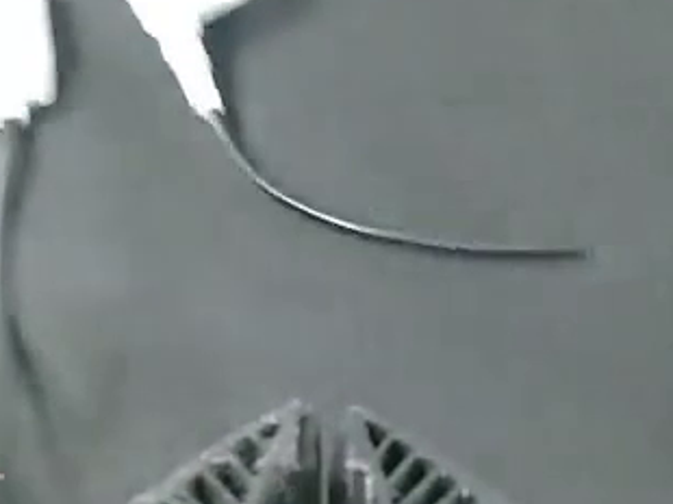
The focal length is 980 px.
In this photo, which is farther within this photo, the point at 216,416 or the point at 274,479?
the point at 216,416

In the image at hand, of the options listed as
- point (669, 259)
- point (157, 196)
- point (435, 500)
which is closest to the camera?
point (435, 500)

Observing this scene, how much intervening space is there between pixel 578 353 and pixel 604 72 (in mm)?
88

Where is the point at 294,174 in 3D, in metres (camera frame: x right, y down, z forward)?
(-0.013, -0.023, 0.302)

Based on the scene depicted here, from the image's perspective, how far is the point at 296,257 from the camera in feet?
0.964

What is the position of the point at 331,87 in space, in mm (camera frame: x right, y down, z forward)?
(-2, -51, 311)

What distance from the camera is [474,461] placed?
262 millimetres

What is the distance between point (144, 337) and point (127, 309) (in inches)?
0.43

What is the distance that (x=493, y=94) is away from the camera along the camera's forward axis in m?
0.301

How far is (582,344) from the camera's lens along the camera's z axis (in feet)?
0.884

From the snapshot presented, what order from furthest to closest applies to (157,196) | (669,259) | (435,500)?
(157,196), (669,259), (435,500)

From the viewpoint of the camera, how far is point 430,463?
0.117m

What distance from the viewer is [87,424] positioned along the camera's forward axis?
0.288 metres

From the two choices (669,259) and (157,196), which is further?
(157,196)

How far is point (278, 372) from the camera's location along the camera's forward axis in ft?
0.926

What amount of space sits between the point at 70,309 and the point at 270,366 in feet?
0.215

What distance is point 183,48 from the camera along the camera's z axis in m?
0.312

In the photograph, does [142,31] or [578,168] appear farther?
[142,31]

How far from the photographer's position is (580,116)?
0.962 ft

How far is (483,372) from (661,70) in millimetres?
107

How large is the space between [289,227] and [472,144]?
0.060m

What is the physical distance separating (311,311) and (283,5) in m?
0.104

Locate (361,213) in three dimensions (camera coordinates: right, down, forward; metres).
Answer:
(0.007, -0.011, 0.294)
